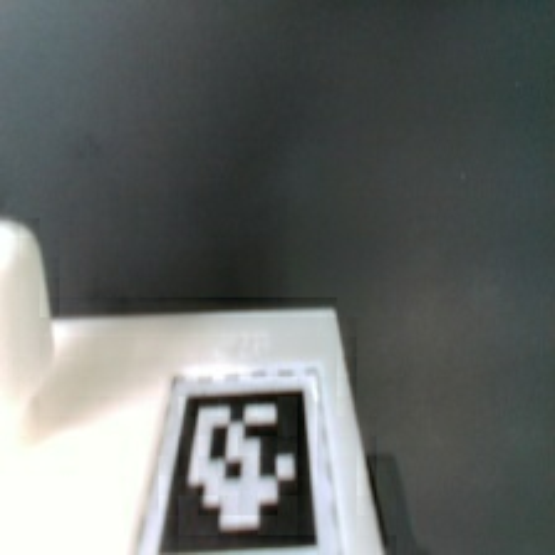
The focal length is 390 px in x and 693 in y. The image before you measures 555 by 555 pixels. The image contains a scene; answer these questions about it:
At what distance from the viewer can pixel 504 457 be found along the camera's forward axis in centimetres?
14.7

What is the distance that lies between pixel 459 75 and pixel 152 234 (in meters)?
0.099

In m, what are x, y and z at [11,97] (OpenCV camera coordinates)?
(-0.080, -0.029, 0.116)

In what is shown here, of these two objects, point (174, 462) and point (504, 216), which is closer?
point (174, 462)

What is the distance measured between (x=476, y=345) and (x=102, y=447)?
0.120 metres

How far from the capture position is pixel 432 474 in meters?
0.147

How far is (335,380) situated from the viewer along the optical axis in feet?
0.282

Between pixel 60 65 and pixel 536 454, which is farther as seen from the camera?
pixel 536 454

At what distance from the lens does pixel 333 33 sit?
0.114 m

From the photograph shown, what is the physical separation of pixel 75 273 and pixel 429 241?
0.380ft

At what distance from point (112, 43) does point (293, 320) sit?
7.0cm

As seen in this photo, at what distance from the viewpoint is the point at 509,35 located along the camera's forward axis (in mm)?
116

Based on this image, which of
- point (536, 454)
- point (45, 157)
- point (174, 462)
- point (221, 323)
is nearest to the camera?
point (174, 462)

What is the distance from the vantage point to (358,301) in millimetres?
132

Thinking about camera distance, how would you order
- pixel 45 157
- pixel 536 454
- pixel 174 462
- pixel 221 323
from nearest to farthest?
pixel 174 462 → pixel 221 323 → pixel 45 157 → pixel 536 454

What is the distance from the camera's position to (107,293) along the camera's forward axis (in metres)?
0.130

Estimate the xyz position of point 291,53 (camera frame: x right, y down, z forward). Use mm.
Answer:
(3, -36, 115)

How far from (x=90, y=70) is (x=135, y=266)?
0.117 ft

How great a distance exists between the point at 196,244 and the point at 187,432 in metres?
0.057

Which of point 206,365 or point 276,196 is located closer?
point 206,365

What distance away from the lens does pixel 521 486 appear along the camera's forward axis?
0.150 m

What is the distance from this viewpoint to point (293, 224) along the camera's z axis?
0.126m

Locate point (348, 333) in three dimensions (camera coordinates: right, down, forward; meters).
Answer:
(0.023, 0.012, 0.135)
